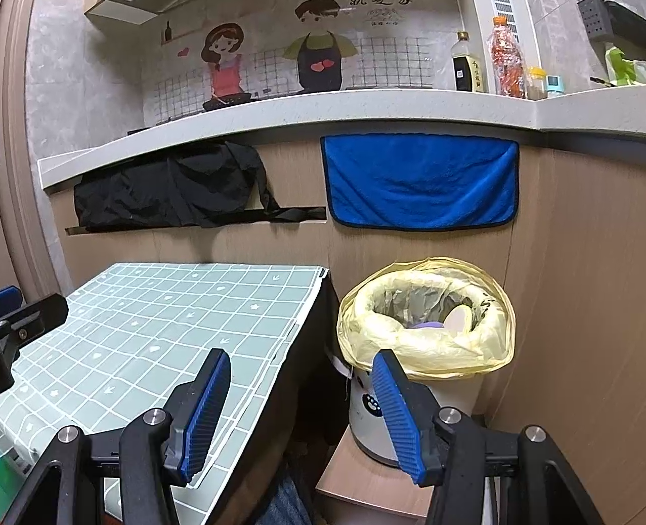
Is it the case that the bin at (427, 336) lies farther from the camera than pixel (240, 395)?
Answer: Yep
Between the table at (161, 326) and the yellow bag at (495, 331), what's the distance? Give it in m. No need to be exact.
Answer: 0.50 metres
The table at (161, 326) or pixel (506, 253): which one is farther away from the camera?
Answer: Pixel (506, 253)
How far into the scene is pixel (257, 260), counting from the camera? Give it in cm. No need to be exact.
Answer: 65 centimetres
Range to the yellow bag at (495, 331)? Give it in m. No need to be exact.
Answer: 0.38 metres
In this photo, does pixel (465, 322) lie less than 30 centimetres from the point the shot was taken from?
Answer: Nope
